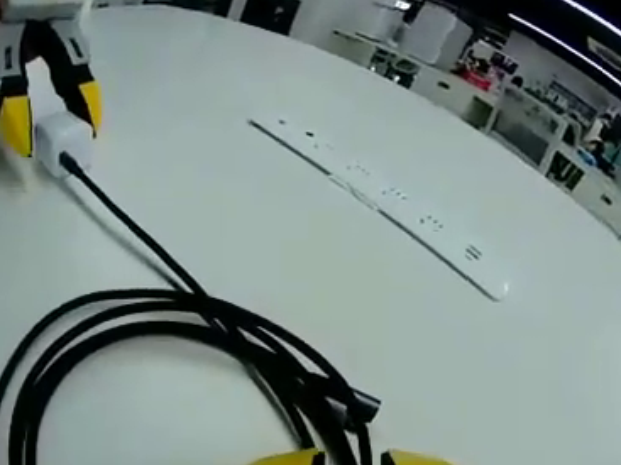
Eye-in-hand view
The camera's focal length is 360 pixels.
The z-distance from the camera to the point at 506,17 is 4.907 m.
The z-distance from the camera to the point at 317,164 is 0.320 m.
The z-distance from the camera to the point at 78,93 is 0.226 m.
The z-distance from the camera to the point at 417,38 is 2.066 m.
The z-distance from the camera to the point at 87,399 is 0.111 m.
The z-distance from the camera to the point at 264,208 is 0.243 m.
